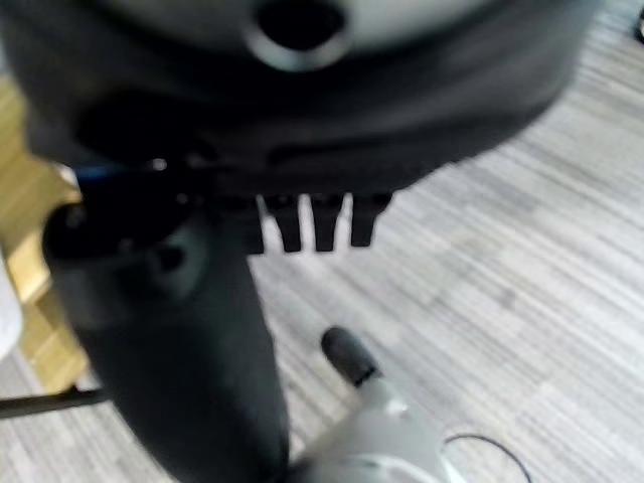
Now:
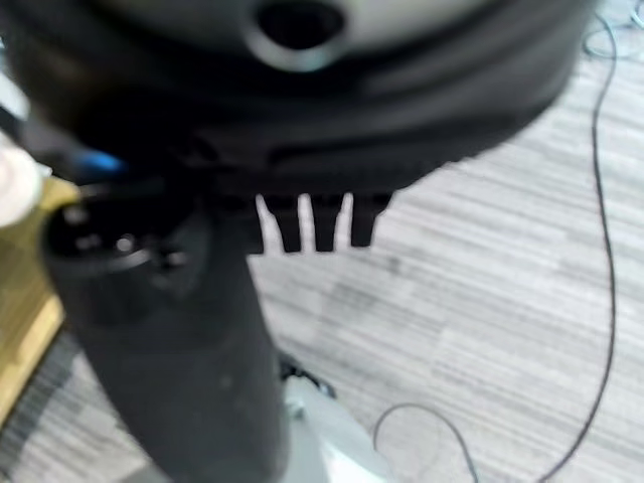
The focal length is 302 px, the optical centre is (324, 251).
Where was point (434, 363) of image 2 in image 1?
[520, 413]
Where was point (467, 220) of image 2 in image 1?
[606, 273]
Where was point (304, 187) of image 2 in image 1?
on the gripper
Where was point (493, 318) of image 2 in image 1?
[604, 389]
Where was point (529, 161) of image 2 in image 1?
out of view
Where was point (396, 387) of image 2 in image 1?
[471, 422]
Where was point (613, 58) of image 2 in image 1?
out of view
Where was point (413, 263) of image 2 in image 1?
[526, 301]
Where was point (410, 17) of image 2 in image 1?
on the gripper
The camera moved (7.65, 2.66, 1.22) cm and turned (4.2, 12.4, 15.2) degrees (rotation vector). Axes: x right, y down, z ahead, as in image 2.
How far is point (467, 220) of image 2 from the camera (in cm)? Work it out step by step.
Match in image 1: (606, 273)
Lens distortion: small
Corrected for the turn = (606, 273) rotated by (-4.2, -12.4, -15.2) degrees = (503, 234)
Disparity in x = 503 − 467 = 36 px
Pixels from centre = 503 − 324 = 179 px
Depth = (focal length × move right − pixels from centre × move ahead) / disparity = (302 × 7.65 − 179 × 1.22) / 36 = (2310.3 − 218.38) / 36 = 2091.92 / 36 = 58.1 cm
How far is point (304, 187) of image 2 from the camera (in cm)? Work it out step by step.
Match in image 1: it moves with the camera, so can't triangulate
Estimated depth ≈ 7.1 cm
